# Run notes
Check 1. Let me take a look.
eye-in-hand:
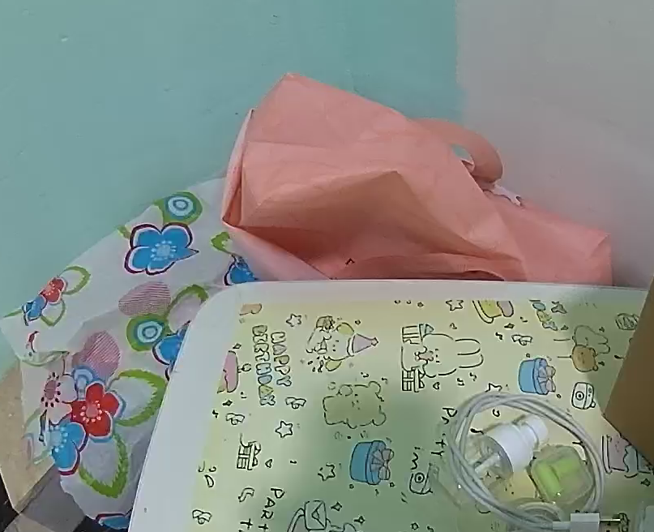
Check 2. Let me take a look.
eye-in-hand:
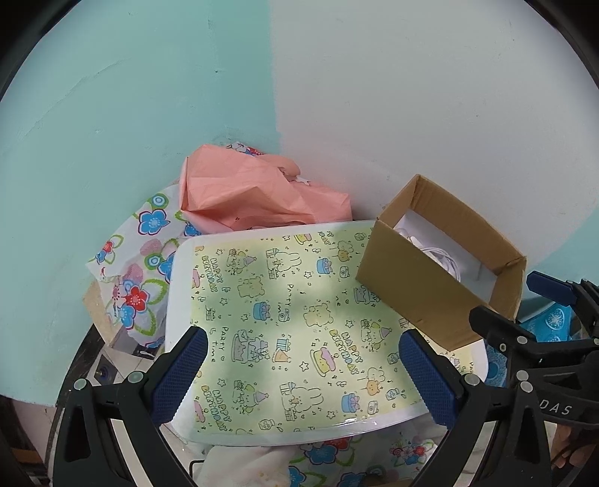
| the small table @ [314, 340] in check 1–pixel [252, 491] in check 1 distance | 0.125 meters |
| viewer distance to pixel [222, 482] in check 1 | 0.327 meters |
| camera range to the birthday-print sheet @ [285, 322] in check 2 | 0.335 meters |
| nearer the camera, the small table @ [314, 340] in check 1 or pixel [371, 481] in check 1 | pixel [371, 481] in check 1 |
